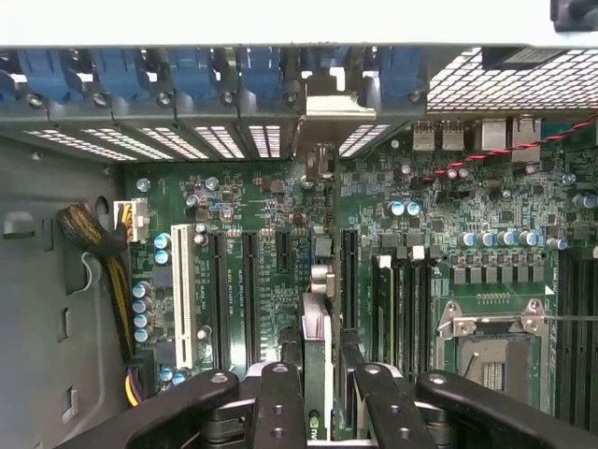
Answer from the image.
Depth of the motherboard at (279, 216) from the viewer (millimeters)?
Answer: 229 mm
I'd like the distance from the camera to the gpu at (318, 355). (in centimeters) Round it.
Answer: 13 cm
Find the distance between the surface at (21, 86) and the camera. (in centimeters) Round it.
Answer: 11 cm
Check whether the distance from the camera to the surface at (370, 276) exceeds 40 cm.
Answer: no
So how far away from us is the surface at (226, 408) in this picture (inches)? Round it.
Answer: 4 in
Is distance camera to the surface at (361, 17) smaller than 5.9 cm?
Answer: no
